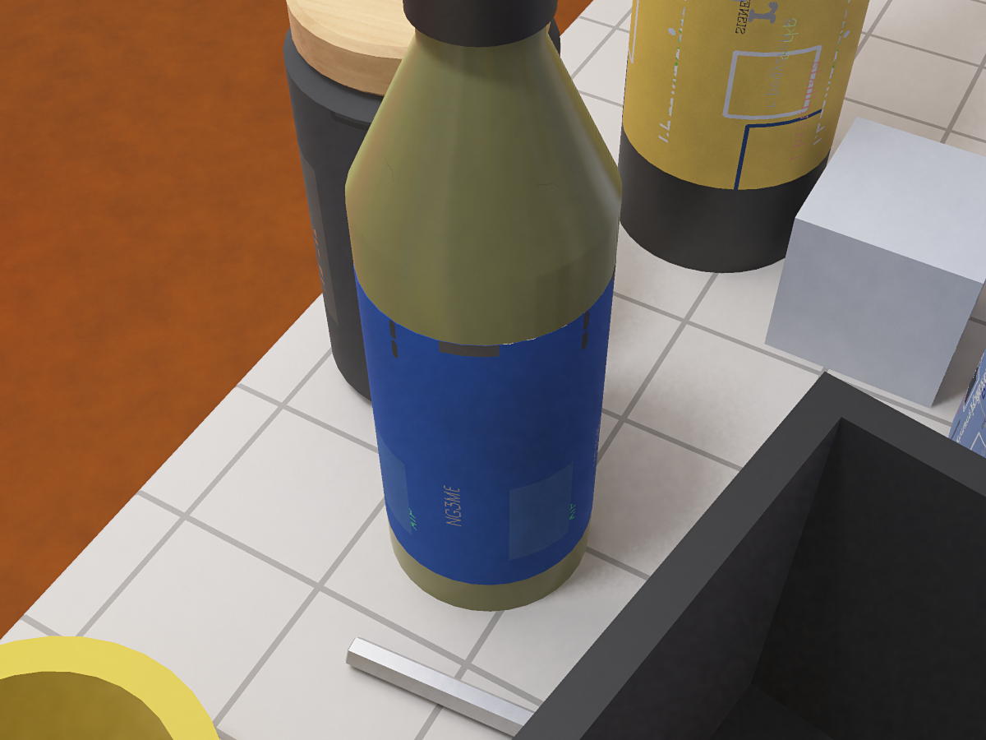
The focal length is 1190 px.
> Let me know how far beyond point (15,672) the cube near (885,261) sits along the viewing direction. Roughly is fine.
8 centimeters.
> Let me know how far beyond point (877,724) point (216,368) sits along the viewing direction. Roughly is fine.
128 centimeters.
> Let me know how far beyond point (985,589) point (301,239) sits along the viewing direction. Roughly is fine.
149 centimeters.
